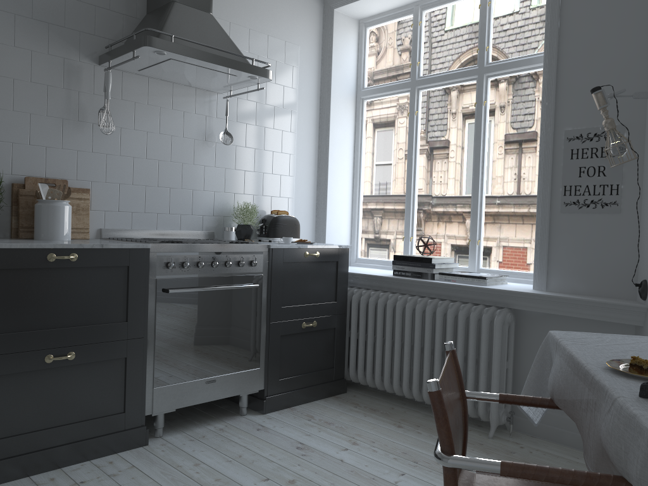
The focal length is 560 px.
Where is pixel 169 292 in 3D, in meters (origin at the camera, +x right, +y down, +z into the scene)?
(-0.80, 0.26, 2.90)

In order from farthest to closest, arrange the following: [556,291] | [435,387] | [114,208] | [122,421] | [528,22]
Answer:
1. [528,22]
2. [114,208]
3. [556,291]
4. [122,421]
5. [435,387]

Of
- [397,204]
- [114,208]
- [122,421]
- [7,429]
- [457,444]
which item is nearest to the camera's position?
[457,444]

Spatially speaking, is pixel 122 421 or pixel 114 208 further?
pixel 114 208

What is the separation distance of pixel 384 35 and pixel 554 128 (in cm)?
187

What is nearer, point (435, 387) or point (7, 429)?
point (435, 387)

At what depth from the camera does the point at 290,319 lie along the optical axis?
3.54 meters

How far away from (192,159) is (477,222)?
1969 mm

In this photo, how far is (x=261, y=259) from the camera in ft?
11.1

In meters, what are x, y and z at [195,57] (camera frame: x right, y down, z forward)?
(-0.69, -1.00, 3.04)

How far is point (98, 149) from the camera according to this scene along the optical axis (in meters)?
3.26

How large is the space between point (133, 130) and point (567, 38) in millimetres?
2560

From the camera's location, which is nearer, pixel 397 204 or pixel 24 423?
pixel 24 423

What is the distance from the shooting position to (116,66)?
3.09 metres

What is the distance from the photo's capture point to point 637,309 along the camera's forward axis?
271 centimetres

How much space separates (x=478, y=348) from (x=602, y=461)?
2110 millimetres

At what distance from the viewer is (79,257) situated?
260cm

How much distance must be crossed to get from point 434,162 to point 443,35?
92cm

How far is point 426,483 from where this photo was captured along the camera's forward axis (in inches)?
101

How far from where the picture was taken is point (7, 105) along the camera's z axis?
2.92m

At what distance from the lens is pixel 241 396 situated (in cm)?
337

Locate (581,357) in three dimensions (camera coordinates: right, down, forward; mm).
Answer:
(657, 291, 1429)

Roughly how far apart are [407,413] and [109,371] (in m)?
1.81
